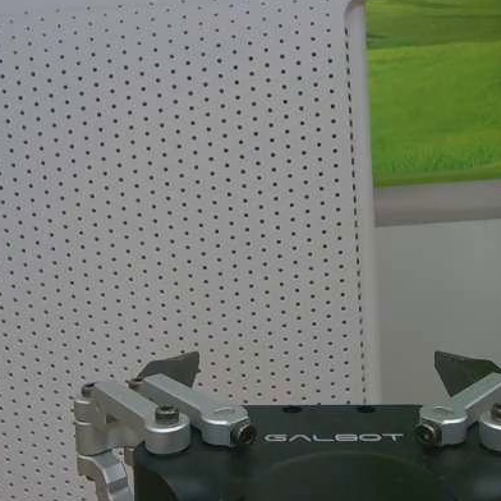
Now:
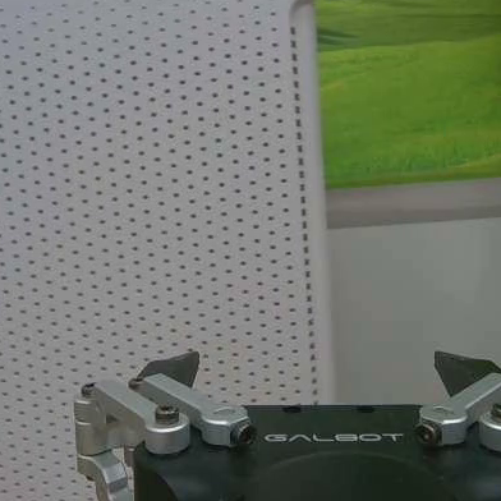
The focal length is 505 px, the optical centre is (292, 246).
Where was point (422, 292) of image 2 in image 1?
[447, 291]
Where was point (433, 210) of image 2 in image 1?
[459, 209]
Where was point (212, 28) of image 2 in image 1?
[266, 29]
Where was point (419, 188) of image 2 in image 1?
[446, 188]
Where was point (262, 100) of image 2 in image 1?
[314, 100]
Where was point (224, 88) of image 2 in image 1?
[276, 88]
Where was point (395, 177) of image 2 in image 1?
[422, 176]
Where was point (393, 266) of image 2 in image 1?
[418, 265]
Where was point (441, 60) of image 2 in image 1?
[468, 61]
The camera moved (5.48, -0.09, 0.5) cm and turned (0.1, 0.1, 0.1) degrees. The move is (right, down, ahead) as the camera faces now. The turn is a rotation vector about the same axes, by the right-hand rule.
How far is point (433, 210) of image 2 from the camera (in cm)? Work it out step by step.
Same point in image 1: (459, 209)
Lens distortion: small
With the camera's turn undone = (459, 209) rotated by (-0.1, -0.1, -0.1) degrees = (458, 210)
Shift in x = 458 − 433 = 25 px
Pixels from centre = 458 − 292 = 166 px
Depth = (focal length × move right − pixels from centre × move ahead) ÷ shift = (505 × 5.48 − 166 × 0.5) ÷ 25 = (2767.4 − 83) ÷ 25 = 2684.4 ÷ 25 = 107.4 cm
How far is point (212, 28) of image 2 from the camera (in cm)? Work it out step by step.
Same point in image 1: (266, 29)
Lens distortion: small
With the camera's turn undone = (266, 29) rotated by (-0.1, -0.1, -0.1) degrees = (265, 30)
Shift in x = 265 − 212 = 53 px
Pixels from centre = 265 − 292 = -27 px
Depth = (focal length × move right − pixels from centre × move ahead) ÷ shift = (505 × 5.48 − (-27) × 0.5) ÷ 53 = (2767.4 − (-13.5)) ÷ 53 = 2780.9 ÷ 53 = 52.5 cm
